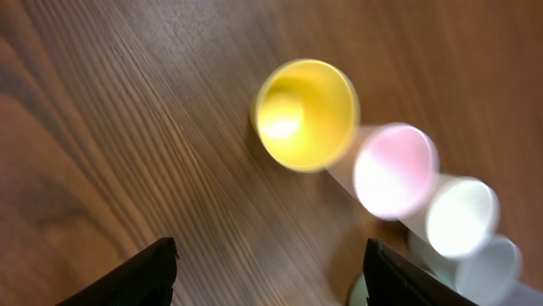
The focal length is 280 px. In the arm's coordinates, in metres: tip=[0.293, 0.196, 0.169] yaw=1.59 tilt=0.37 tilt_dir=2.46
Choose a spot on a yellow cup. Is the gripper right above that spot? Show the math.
Yellow cup: pixel (304, 111)
Where the gripper would land: (225, 156)
Gap right in the picture ≈ 0.077 m
Gap up in the picture ≈ 0.044 m
Picture right, in the arm's axes = (cos(yaw), sin(yaw)) = (cos(1.59), sin(1.59)) = (-0.019, 1.000)
Picture up, in the arm's axes = (-sin(yaw), cos(yaw)) = (-1.000, -0.019)
Move = gap right × picture right + gap up × picture up = 0.077 × (-0.019, 1.000) + 0.044 × (-1.000, -0.019) = (-0.045, 0.076) m
New position = tip + move = (0.293, 0.196) + (-0.045, 0.076) = (0.248, 0.272) m
Distance to move = √((-0.045)² + 0.076²) = 0.088 m
Lined up (within 0.02 m)? 0.088 ≥ 0.02, so no
